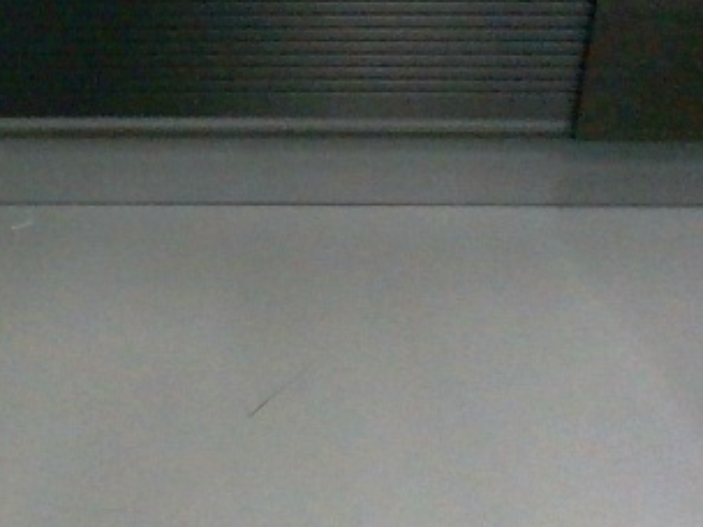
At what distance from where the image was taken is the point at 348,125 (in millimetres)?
1718

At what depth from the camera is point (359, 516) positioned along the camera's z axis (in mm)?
999

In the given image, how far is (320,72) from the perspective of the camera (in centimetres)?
168.4

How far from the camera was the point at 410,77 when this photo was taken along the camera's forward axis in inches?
66.80

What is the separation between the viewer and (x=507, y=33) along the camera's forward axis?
5.526ft

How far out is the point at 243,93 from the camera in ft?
5.530

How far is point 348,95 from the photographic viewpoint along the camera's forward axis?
5.579ft

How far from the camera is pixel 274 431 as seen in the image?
1.138m
